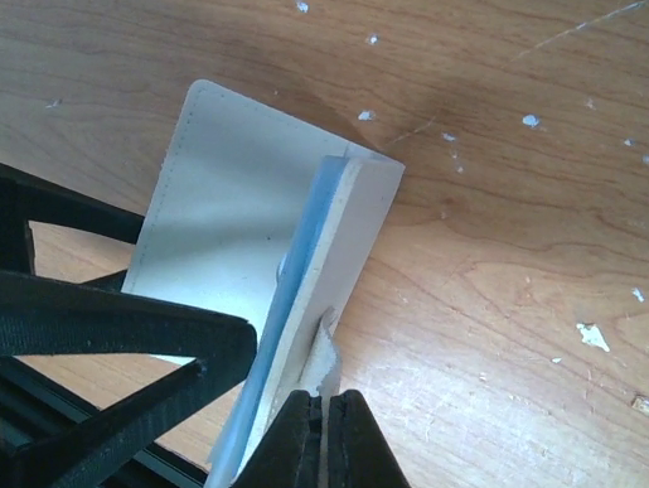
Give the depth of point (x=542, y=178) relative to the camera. 0.166m.
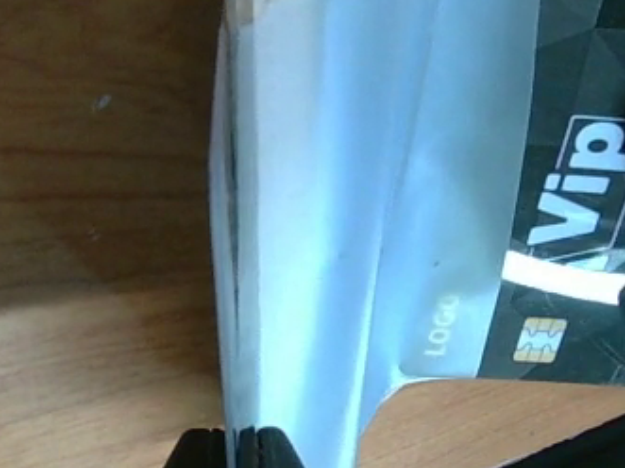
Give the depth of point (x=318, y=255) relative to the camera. 0.130m.
